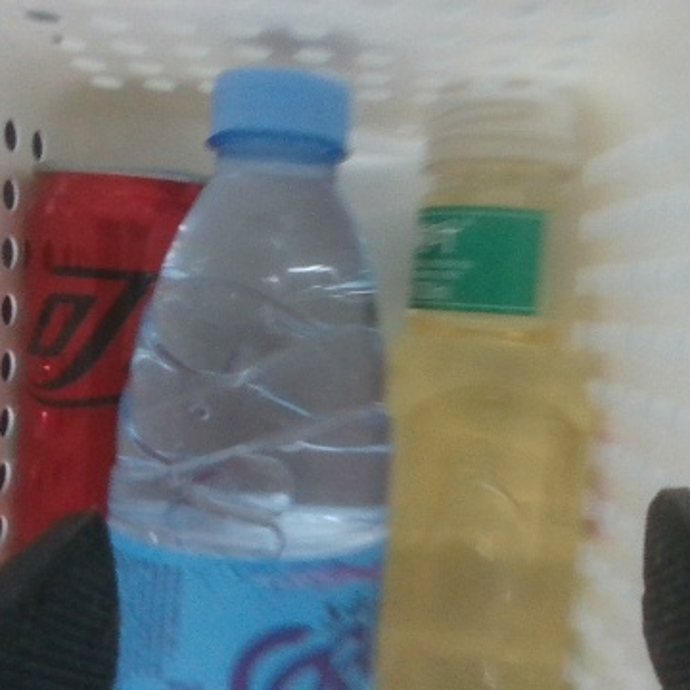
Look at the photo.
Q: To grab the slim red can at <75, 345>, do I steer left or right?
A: Left
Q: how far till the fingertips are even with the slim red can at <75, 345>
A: Approx. 13 centimetres
